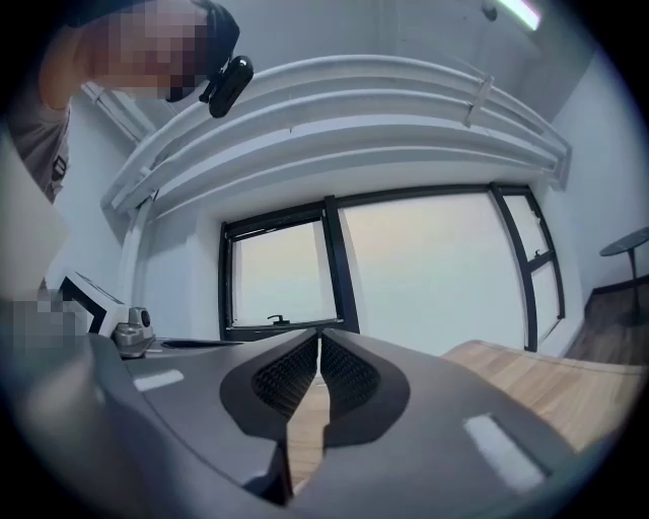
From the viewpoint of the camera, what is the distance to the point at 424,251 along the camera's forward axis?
94.2 centimetres

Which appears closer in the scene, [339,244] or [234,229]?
[339,244]

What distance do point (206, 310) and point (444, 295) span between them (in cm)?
155.0

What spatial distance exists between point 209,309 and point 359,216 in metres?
1.211

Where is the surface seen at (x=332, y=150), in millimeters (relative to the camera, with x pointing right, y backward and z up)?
(47, -871, 691)

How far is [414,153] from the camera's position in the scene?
0.790m

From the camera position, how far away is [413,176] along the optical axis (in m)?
0.909

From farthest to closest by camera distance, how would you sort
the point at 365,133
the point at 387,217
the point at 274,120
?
the point at 387,217 → the point at 365,133 → the point at 274,120

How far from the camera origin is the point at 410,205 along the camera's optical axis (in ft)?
3.425

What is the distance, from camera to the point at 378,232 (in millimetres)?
1022

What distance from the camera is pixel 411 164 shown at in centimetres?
79.1

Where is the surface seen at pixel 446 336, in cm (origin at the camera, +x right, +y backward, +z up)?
(79.2, -77.8, -50.9)

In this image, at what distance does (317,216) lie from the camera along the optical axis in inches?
41.24

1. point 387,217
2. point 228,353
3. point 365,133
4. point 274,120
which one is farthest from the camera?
point 387,217

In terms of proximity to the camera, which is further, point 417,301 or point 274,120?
point 417,301

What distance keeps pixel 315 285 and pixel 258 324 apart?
18.88 inches

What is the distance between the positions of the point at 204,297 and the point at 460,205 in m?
2.025

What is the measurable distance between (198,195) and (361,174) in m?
1.213

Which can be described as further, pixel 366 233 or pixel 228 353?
pixel 366 233

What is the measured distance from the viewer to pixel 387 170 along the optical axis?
84.3 cm

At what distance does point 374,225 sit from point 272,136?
86.8cm

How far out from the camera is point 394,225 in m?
1.018

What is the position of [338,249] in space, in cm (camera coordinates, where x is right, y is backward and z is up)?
(8.2, -93.5, 4.9)
